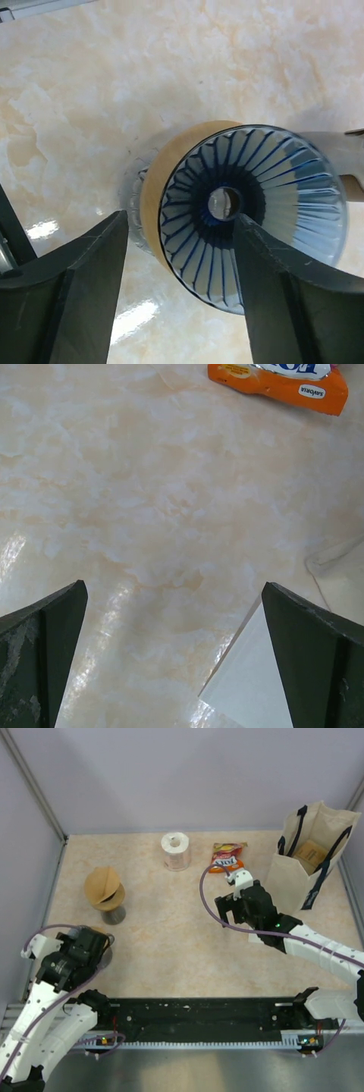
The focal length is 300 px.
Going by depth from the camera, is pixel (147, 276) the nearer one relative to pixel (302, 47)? yes
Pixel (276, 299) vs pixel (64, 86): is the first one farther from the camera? no
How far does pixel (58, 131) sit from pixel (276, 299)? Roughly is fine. 24 cm
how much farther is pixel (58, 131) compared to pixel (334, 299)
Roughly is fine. 22 cm
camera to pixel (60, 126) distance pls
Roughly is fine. 27 cm
